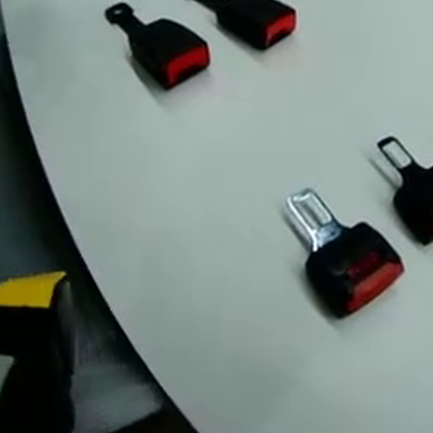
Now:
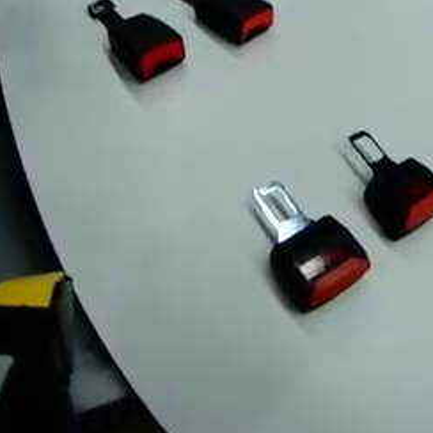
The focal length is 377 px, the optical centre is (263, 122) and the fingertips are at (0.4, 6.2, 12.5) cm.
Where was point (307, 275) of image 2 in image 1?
[345, 281]
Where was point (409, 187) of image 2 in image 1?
out of view
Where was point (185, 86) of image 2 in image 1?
[211, 92]
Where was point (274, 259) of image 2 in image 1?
[310, 267]
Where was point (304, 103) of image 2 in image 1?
[330, 109]
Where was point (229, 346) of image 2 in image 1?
[266, 354]
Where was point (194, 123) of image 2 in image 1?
[222, 131]
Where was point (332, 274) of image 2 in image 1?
[369, 279]
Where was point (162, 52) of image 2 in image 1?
[187, 58]
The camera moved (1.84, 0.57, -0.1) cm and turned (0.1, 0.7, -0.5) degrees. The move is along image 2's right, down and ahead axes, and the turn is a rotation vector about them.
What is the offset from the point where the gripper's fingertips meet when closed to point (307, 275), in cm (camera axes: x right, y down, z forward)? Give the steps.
Same point in image 1: (345, 281)
Lens distortion: too large to triangulate
Estimated depth ≈ 20.1 cm
Right of the camera ≈ 2.5 cm
Down from the camera ≈ 8.7 cm
From the fingertips = (right, down, depth) − fingertips = (2.5, 8.7, 20.1) − (0.4, 6.2, 12.5) = (2.1, 2.5, 7.6) cm
Between the fingers? no
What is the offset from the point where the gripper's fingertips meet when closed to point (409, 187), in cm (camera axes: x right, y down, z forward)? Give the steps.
Same point in image 1: out of view, so can't triangulate
Estimated depth ≈ 24.3 cm
Right of the camera ≈ 10.0 cm
Down from the camera ≈ 4.4 cm
From the fingertips = (right, down, depth) − fingertips = (10.0, 4.4, 24.3) − (0.4, 6.2, 12.5) = (9.6, -1.8, 11.8) cm
Between the fingers? no
